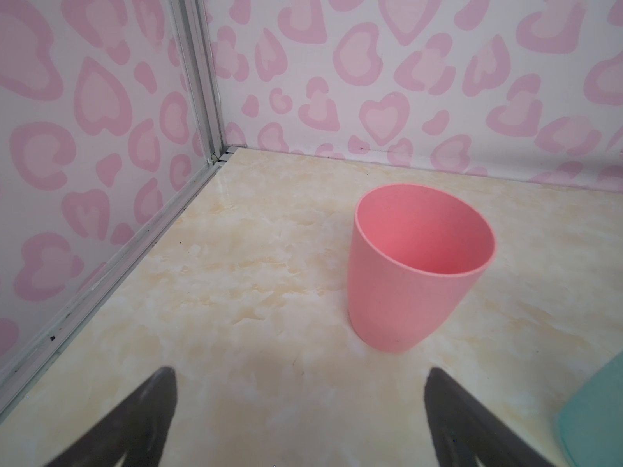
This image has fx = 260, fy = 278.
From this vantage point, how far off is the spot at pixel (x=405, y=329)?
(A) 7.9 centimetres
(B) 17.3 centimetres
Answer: B
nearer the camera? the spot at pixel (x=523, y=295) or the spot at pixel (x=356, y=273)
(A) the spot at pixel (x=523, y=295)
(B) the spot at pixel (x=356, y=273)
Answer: B
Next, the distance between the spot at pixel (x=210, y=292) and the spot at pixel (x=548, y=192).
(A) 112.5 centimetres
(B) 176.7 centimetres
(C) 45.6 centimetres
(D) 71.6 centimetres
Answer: C
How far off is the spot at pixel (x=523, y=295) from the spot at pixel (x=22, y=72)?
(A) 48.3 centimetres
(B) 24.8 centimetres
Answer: A
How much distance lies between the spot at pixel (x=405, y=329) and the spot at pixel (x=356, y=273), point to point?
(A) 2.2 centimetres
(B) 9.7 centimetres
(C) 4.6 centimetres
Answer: C
